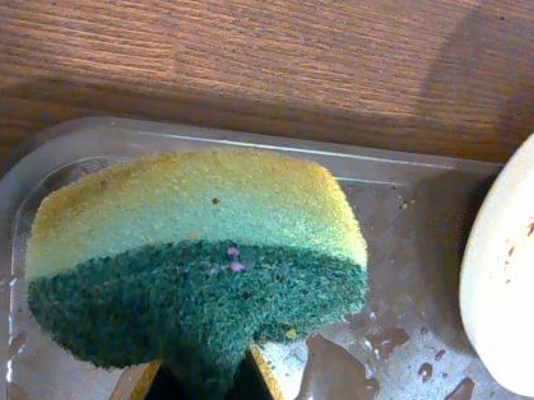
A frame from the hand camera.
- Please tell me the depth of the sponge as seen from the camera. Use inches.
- 2.5 inches
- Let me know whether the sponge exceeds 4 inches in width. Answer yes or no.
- No
